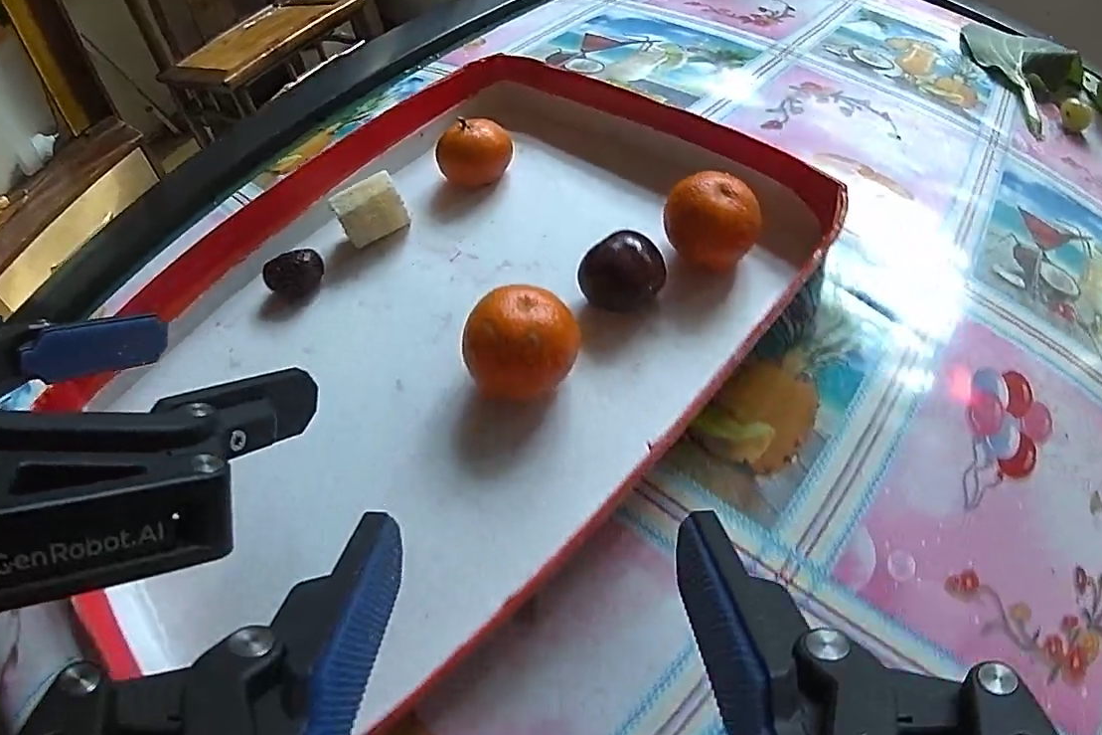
relative to the red-rimmed white tray at (x=752, y=335), is the pale fruit chunk left or right in the picture?
(1) left (2) right
Answer: 1
Would you say the dark plum is narrower than 1.8 cm?
(1) Yes (2) No
Answer: 2
Taking the dark plum as the fixed target, in which direction, right or left, must the dark date travel within the frame?
(1) left (2) right
Answer: 2
Is the pale fruit chunk thinner than 1.4 cm across?
(1) No (2) Yes
Answer: 1
Which direction on screen, down or up, brings the pale fruit chunk to the red-rimmed white tray at (x=752, y=335)?
(1) up (2) down
Answer: 2
